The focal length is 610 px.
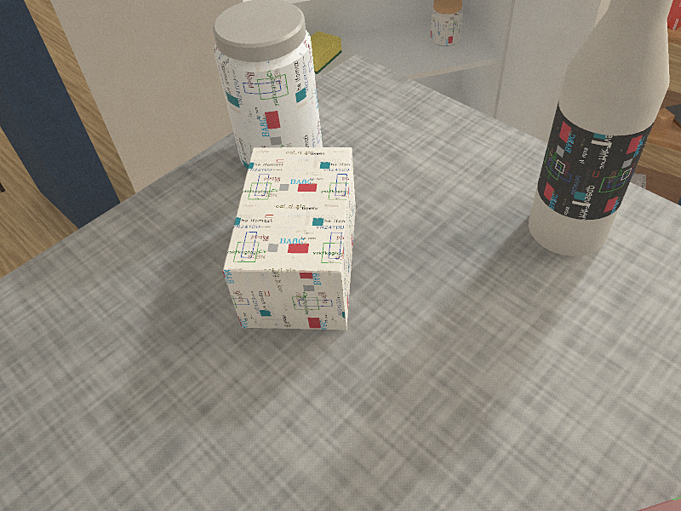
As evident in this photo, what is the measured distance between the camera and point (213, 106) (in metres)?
1.029

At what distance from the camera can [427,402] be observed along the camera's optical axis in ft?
1.280

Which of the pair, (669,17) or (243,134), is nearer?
(243,134)

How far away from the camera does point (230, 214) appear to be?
1.682 ft

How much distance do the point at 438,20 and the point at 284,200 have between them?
3.625 ft

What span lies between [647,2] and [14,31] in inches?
54.44

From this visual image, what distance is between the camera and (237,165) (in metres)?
0.552

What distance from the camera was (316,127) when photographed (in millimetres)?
519

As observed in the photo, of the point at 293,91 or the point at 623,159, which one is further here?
the point at 293,91

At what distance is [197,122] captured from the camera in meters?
1.084

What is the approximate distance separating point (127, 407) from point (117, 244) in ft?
0.501

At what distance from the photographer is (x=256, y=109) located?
47.6 centimetres

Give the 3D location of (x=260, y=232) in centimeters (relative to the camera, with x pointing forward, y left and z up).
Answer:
(40.5, 5.4, 1.5)

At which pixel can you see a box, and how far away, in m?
(294, 239), 0.399 m

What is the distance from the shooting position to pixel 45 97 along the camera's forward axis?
1.455 metres

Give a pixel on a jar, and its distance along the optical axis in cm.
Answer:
(267, 76), 45.3 cm

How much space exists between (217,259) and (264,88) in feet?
0.450

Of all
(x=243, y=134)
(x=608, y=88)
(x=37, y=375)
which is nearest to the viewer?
(x=608, y=88)

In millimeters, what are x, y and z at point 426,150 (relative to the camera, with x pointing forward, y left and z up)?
(549, -78, 95)
